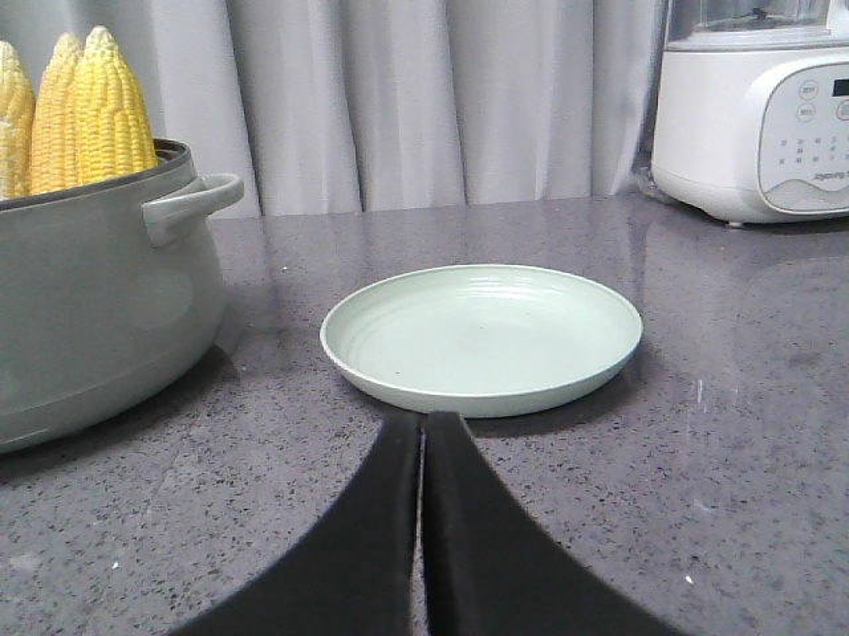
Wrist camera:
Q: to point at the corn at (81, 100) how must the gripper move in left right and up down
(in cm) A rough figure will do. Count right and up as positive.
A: (-21, 4)
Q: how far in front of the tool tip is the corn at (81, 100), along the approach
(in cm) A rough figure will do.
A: 33
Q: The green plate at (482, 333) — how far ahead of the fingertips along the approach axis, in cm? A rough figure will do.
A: 30
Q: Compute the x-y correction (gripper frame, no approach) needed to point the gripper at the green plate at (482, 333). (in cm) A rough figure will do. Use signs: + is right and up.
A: (4, -11)
